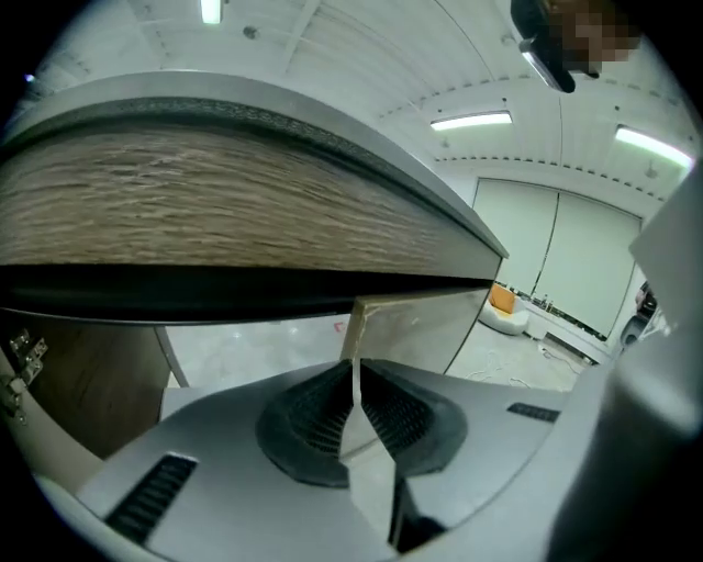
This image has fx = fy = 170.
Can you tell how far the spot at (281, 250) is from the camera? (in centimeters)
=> 7.6
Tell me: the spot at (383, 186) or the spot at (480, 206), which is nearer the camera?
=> spot at (383, 186)
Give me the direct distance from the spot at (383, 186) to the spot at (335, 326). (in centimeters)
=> 117.6
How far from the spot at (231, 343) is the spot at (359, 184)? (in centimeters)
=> 104.6
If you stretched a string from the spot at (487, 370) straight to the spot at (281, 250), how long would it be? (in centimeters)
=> 156.4
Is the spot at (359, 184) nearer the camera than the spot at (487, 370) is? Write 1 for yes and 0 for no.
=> 1
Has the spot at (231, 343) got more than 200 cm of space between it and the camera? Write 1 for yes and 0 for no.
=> 0
